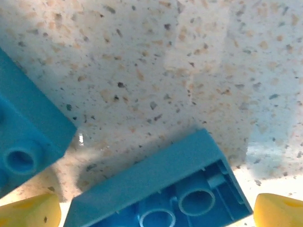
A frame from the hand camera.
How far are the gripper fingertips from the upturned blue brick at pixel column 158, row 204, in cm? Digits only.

1.2

